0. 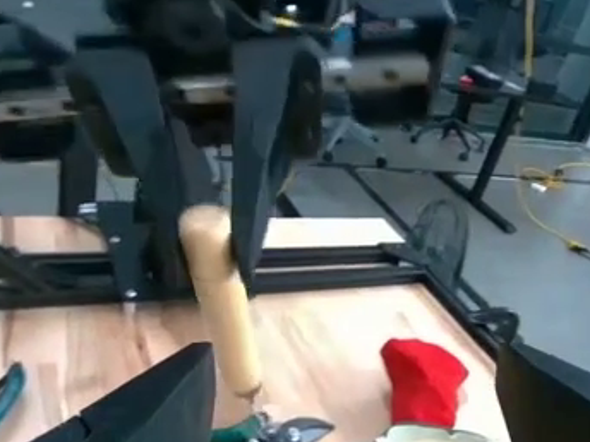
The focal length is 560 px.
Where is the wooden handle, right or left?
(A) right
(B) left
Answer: B
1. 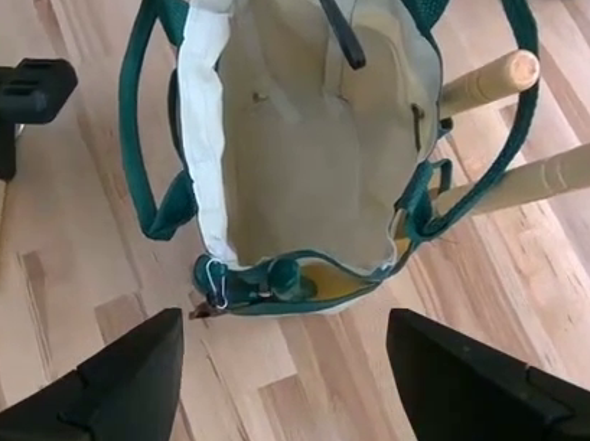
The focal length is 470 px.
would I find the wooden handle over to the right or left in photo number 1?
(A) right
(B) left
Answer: A
